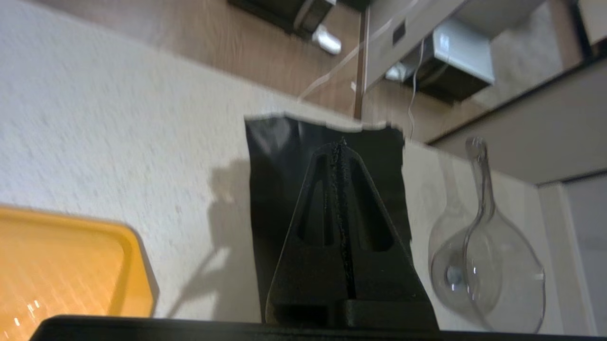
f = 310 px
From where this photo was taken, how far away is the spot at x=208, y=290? Depth: 32.4 centimetres.
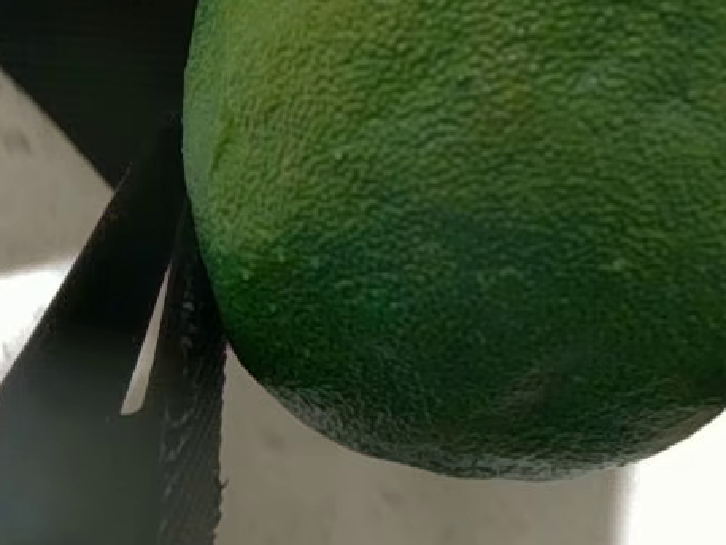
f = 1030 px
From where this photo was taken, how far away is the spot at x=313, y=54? Depth: 7.3 centimetres.
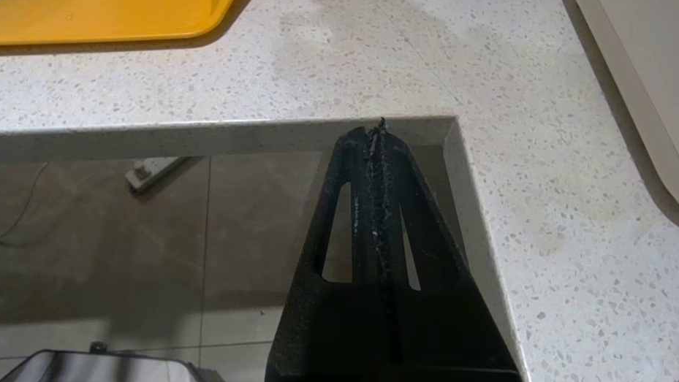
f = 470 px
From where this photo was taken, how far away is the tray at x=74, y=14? Depth: 31.9 centimetres.
